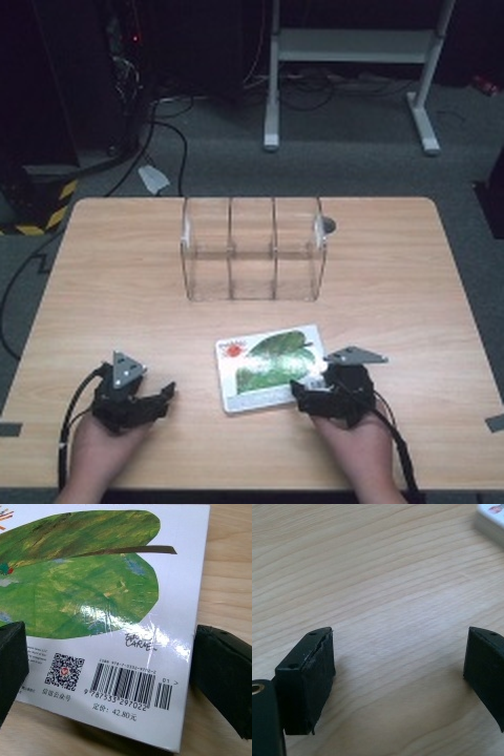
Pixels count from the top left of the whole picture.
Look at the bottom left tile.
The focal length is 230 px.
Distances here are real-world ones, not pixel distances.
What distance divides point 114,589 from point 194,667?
0.05 meters

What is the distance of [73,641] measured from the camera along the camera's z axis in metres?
0.10

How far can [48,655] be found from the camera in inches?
3.67

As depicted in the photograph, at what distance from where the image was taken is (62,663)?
0.301 feet

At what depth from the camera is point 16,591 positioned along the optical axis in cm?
11.4

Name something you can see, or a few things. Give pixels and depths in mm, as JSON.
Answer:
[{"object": "book", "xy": [68, 583], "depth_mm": 112}]

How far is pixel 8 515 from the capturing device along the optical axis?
157 mm

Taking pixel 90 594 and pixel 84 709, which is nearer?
pixel 84 709

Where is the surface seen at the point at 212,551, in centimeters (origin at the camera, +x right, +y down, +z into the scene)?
(4.9, -4.5, 14.1)

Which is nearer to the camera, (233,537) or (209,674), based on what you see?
(209,674)

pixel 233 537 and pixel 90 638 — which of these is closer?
pixel 90 638

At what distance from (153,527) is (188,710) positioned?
96mm

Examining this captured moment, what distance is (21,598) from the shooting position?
0.11 m

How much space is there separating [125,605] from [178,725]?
5.1 centimetres

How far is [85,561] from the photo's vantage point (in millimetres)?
120

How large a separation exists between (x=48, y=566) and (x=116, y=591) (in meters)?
0.04

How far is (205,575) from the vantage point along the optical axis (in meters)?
0.13

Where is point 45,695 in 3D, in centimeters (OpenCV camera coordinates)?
(-3.2, 2.6, 8.6)
